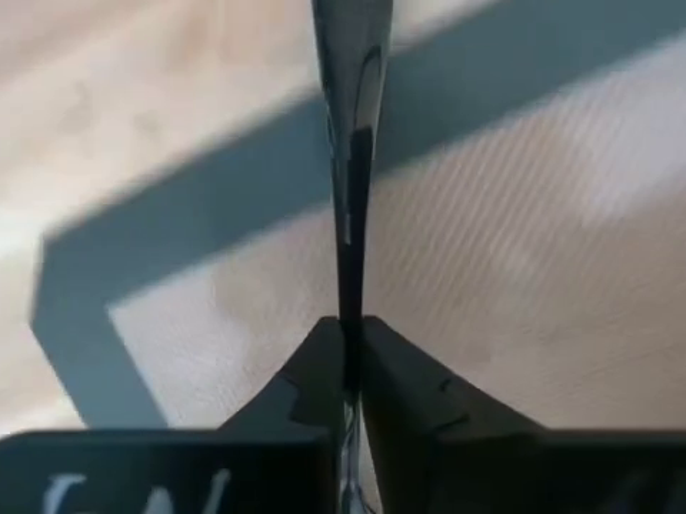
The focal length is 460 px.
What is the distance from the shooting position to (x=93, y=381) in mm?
132

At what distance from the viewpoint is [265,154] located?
112mm

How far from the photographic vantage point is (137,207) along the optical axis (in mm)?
119

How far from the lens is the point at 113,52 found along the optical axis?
0.363ft

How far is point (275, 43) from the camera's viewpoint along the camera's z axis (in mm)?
106

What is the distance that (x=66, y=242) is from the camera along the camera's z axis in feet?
0.40

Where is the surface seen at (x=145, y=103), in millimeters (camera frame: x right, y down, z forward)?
(-50, -38, 112)

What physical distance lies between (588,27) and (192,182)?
3.74 inches

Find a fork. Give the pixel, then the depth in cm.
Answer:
(349, 129), 9.9 cm

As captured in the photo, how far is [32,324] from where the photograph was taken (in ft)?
0.43

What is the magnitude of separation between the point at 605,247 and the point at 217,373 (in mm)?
102

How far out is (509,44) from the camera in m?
0.10

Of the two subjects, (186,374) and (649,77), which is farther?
(186,374)

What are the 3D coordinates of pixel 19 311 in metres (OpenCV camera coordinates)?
(-0.096, 0.016, 0.130)

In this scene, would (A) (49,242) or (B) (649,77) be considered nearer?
(B) (649,77)

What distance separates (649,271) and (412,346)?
0.199 feet

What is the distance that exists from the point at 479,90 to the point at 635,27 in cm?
3.2
